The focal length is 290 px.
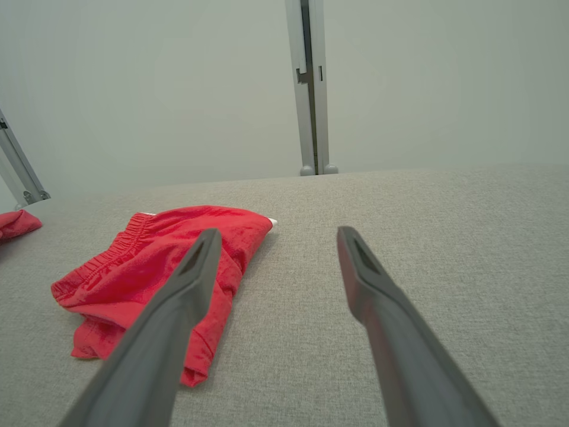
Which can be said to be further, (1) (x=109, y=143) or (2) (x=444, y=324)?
(1) (x=109, y=143)

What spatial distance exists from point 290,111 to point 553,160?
2.255 feet

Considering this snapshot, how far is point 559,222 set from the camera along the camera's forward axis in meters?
0.310

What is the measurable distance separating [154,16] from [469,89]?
0.799 m

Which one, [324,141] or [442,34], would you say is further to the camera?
[324,141]

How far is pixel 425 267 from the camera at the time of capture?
271 mm

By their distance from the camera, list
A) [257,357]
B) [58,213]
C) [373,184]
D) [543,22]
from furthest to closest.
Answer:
[543,22] > [58,213] > [373,184] > [257,357]

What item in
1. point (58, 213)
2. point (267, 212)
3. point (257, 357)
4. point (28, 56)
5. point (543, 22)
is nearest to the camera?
point (257, 357)

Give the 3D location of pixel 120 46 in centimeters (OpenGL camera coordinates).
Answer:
(-44.5, 45.2, -75.3)

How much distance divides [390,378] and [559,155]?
986 mm

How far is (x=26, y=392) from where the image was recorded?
0.700ft

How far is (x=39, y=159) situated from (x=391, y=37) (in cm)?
116.0

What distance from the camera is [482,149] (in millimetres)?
779

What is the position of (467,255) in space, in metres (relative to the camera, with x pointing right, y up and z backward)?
(0.170, -0.039, -0.280)

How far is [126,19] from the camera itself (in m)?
0.719

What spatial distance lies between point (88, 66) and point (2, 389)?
864mm

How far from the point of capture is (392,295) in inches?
3.12

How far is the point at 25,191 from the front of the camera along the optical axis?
0.953m

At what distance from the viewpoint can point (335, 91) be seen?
757 millimetres

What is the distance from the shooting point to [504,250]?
280 mm

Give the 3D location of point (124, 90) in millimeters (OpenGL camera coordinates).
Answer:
(-461, 356, -811)

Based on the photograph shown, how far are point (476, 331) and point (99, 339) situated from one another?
291 millimetres
